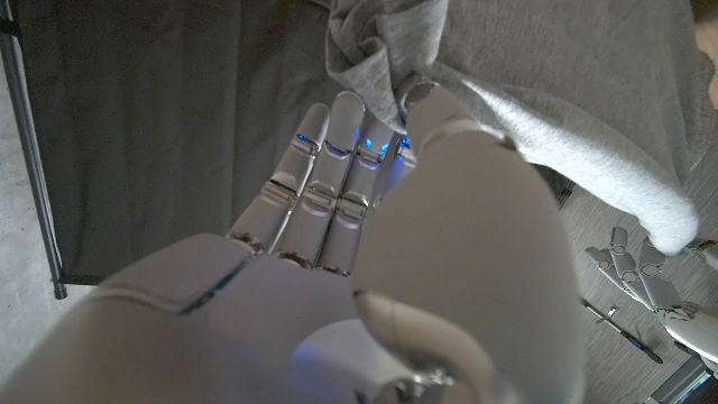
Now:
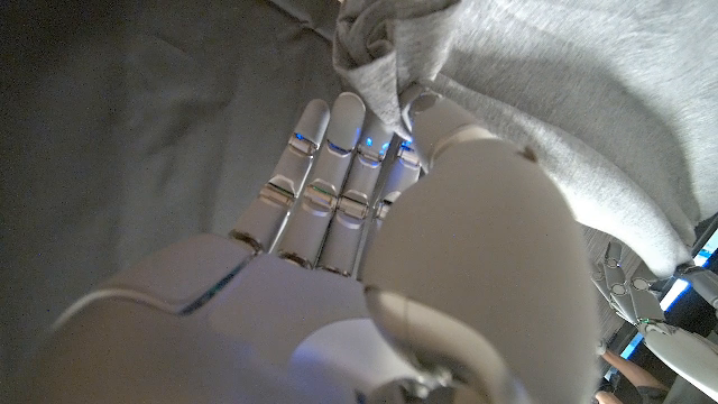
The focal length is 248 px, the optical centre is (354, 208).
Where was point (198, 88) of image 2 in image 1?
[307, 69]
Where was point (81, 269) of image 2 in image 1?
[257, 168]
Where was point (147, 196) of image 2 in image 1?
[284, 130]
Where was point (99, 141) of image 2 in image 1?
[266, 101]
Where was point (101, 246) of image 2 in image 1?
[265, 156]
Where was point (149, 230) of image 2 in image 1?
[284, 150]
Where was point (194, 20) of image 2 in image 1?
[306, 33]
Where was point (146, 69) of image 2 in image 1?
[285, 62]
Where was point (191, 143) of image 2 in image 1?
[303, 100]
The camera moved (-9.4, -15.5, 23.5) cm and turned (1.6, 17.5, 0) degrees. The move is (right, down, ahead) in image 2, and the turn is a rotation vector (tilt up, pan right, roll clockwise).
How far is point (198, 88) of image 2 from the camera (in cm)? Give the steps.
In image 1: (307, 69)
Lens distortion: small, but non-square pixels can throw off triangulation
Depth by eye ≈ 31.7 cm
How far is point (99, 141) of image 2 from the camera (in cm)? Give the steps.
In image 1: (266, 101)
Lens distortion: small, but non-square pixels can throw off triangulation
Depth by eye ≈ 29.1 cm
